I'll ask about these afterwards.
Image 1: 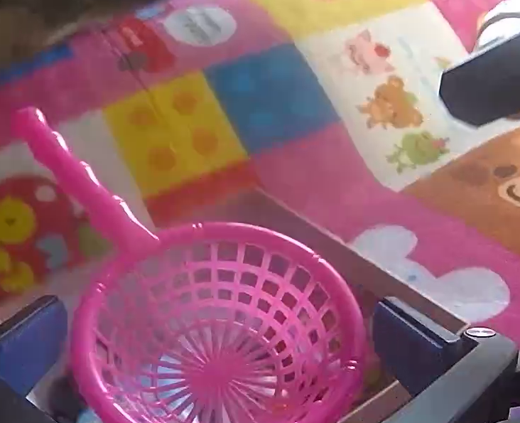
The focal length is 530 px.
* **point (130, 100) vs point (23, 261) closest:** point (23, 261)
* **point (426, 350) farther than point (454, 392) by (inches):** 1.4
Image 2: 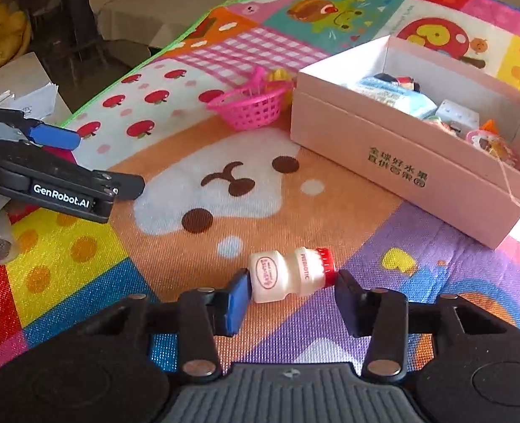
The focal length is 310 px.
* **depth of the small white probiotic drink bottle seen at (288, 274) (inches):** 5.3
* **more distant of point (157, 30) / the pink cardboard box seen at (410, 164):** point (157, 30)
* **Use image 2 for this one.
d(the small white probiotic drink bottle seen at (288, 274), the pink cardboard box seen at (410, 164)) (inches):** 5.2
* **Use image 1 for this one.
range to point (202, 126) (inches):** 18.2
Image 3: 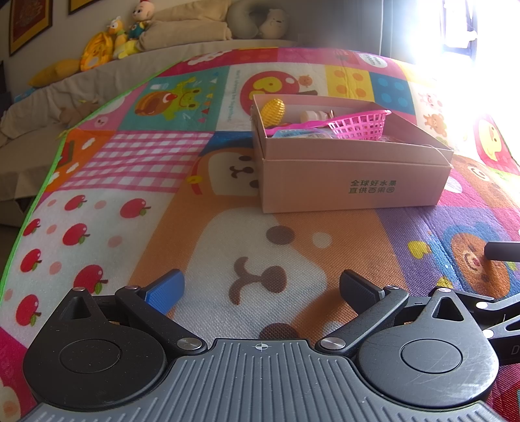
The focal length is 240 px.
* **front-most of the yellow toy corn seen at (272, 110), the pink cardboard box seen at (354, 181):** pink cardboard box
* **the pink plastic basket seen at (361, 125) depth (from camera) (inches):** 9.6
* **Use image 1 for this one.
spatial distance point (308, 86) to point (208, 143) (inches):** 4.6
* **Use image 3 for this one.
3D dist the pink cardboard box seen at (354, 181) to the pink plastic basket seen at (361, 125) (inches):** 3.6
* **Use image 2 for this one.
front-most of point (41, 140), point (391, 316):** point (391, 316)
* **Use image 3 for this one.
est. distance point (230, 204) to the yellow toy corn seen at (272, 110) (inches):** 6.6
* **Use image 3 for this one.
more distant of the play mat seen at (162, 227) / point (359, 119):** point (359, 119)
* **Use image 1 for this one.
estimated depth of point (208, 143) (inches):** 18.0
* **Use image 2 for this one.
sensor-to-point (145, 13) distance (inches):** 44.9
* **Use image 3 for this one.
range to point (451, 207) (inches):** 8.7
